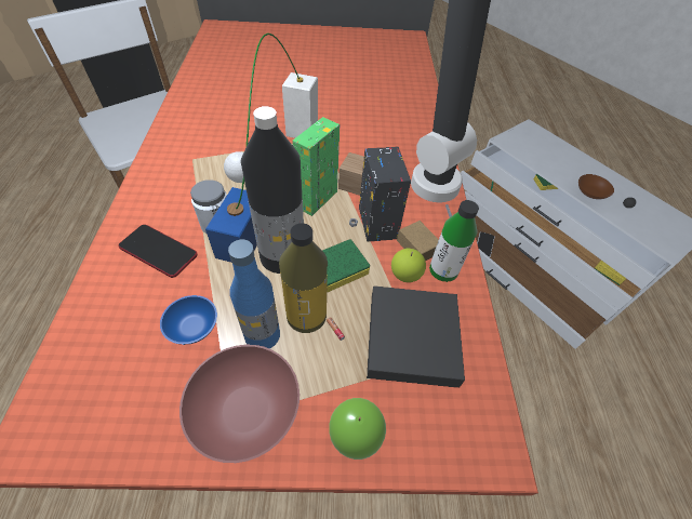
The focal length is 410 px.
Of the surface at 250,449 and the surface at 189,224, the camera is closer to the surface at 250,449.
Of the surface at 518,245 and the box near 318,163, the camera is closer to the box near 318,163.
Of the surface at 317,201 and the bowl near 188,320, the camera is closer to the bowl near 188,320.
